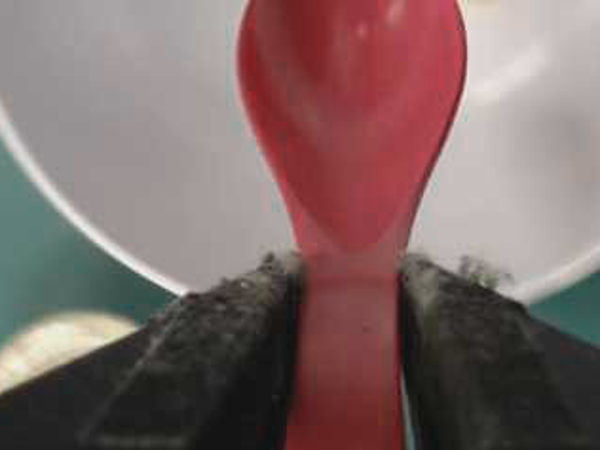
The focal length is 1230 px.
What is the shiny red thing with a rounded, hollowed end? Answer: It is a spoon.
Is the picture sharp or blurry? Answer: The picture is rather soft and blurry, with little fine detail.
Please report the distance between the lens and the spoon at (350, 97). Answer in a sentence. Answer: The spoon at (350, 97) sits about 6.8 in away.
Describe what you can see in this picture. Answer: Two dark, worn gripper fingers hold a utensil by its handle above a large white bowl. The bowl rests on a green surface, and a pale round object is partly visible at the lower left.
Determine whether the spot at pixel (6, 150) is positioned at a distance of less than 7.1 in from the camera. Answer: No.
